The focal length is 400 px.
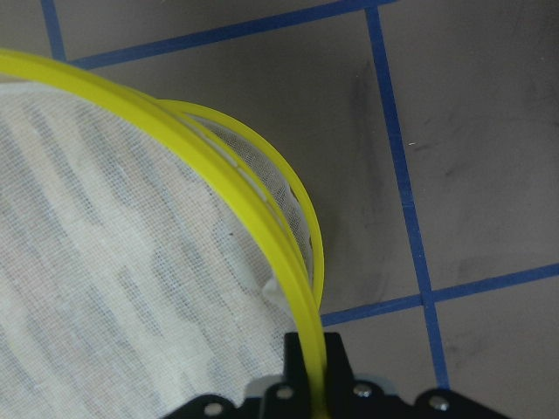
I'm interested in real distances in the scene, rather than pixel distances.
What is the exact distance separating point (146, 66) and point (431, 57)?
219mm

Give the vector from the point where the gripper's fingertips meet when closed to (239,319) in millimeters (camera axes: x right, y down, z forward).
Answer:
(-29, -15, 1)

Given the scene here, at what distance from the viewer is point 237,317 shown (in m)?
0.161

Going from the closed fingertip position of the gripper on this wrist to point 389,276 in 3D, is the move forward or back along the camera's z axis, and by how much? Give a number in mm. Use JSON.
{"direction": "forward", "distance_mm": 165}

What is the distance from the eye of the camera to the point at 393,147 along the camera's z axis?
0.317 meters

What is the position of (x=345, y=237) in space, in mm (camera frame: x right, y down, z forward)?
(48, 25, 321)

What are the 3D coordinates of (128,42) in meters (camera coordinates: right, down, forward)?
(-0.119, -0.126, 0.307)

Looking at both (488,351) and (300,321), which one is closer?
(300,321)

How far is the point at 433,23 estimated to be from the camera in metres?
0.310

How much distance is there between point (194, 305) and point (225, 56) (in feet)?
0.705

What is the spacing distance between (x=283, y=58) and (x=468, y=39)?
0.473ft

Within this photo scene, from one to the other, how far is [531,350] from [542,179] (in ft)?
0.462

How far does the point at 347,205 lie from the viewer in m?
0.319

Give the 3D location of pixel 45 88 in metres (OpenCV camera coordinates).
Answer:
(-0.083, -0.041, 0.140)

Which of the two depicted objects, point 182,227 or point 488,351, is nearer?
point 182,227

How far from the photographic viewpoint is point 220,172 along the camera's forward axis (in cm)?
11.8

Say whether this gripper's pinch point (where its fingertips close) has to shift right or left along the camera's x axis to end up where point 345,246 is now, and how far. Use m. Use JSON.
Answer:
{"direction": "right", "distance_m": 0.038}

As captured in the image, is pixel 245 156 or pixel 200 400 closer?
pixel 200 400

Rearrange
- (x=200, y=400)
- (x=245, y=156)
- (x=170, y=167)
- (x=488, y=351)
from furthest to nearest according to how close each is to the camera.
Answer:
1. (x=488, y=351)
2. (x=245, y=156)
3. (x=170, y=167)
4. (x=200, y=400)

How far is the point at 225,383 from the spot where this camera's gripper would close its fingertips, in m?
0.038

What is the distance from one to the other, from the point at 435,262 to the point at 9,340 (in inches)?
11.16

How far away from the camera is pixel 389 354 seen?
32.9cm

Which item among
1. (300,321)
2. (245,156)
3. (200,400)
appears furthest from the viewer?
(245,156)

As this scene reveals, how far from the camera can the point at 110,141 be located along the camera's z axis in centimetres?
14.7

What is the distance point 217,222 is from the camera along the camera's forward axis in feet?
0.505

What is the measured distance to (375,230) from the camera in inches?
12.65
